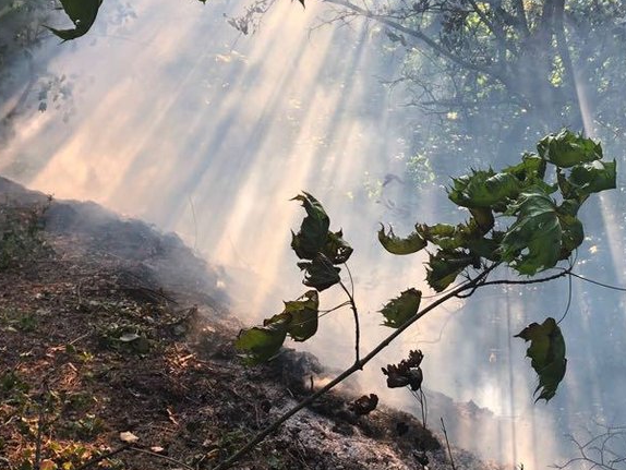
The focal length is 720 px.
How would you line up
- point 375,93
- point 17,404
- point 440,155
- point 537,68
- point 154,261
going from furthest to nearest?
point 375,93, point 440,155, point 537,68, point 154,261, point 17,404

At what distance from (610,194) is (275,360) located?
9.71 meters

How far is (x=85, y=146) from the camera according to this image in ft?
46.3

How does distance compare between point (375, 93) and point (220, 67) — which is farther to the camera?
point (220, 67)

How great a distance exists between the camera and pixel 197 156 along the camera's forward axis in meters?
18.0

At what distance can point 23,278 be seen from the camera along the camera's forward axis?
5.21 meters

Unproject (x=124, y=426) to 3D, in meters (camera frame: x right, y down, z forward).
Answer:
(-0.79, 0.81, 3.19)

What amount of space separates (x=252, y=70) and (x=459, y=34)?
1223cm

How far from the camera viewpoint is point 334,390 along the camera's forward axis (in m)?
4.30

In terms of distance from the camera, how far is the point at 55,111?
13.8 m

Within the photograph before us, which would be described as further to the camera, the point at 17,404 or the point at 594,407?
the point at 594,407

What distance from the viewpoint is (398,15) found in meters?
10.7

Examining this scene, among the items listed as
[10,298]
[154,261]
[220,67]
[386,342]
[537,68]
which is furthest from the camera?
[220,67]

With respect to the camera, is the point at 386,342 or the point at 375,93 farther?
the point at 375,93

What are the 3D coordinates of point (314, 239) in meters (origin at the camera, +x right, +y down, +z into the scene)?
(0.00, 0.01, 1.09)

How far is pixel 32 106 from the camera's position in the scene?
507 inches

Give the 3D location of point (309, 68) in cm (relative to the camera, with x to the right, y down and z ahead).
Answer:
(-8, -460, 2012)

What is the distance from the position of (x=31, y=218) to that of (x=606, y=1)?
27.2 feet

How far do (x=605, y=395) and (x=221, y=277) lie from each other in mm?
6008

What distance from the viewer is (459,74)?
12707 mm

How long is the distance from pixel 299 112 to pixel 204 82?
2741mm

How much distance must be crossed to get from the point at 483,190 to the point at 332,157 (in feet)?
60.8

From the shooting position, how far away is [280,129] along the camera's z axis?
2068 cm
